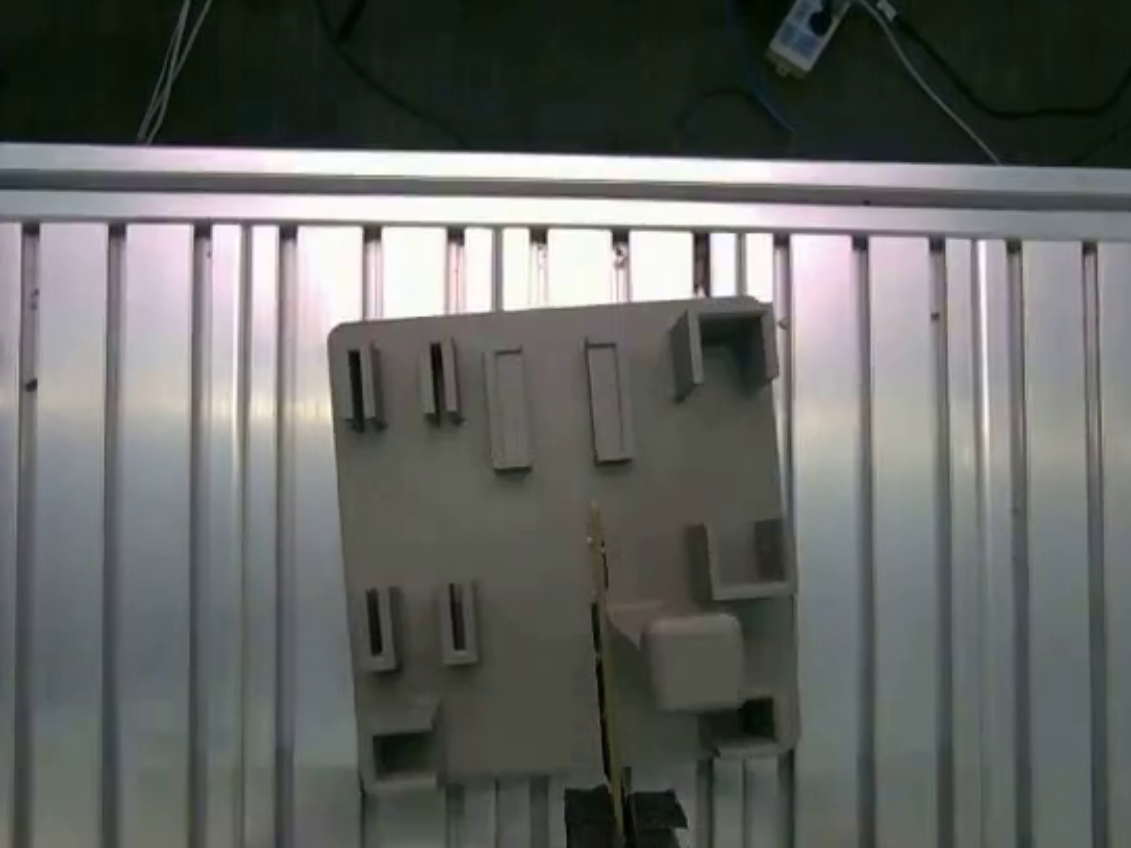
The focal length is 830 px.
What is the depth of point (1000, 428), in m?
0.407
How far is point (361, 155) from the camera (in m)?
0.394
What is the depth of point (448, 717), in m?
0.382
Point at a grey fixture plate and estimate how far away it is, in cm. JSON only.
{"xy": [484, 428], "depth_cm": 38.5}
